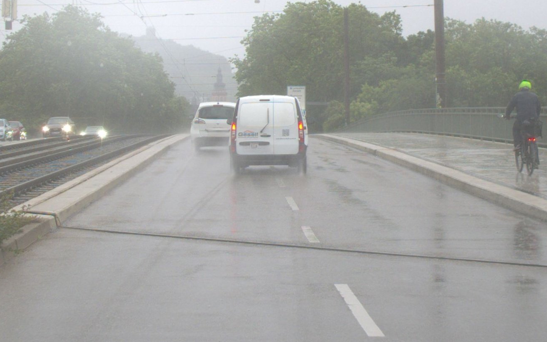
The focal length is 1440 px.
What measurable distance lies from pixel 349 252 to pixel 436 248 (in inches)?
40.6

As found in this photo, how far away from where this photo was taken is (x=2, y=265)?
1362 cm

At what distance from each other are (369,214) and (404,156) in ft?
59.3

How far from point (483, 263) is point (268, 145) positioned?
16.9 m

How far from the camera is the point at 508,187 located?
83.3 ft

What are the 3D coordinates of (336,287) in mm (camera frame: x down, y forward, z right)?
(1041, 13029, 566)

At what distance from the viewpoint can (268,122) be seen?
103 feet

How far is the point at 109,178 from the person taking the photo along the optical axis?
28.8 m

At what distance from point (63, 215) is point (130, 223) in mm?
1011

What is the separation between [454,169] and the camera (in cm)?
3201

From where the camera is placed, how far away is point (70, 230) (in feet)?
62.5

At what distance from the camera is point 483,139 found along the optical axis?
2149 inches

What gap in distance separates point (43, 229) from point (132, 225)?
294 cm

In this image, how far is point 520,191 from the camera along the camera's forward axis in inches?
948

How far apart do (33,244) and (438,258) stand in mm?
4393

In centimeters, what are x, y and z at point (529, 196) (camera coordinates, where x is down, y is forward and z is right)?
(41, 2292, 407)

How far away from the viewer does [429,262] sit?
1531cm

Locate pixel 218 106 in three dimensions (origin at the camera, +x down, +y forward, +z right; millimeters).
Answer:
(-2073, 46258, -1767)
